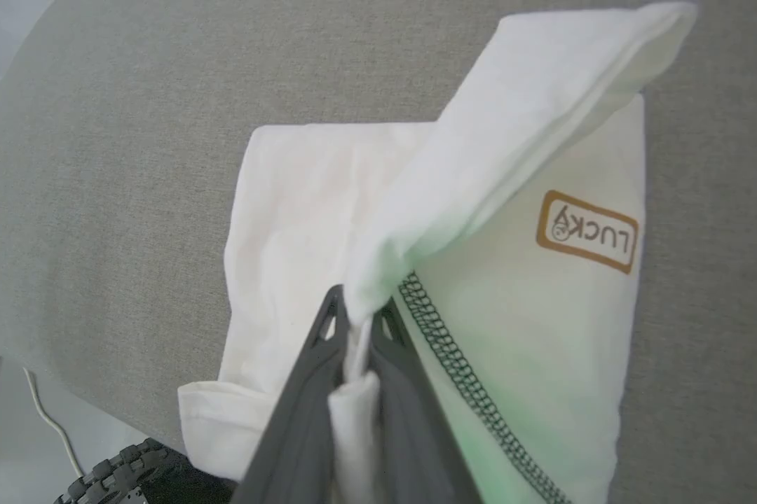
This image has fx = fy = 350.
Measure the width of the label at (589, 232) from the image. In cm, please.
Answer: Roughly 2.1 cm
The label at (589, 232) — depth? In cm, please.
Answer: Roughly 13.0 cm
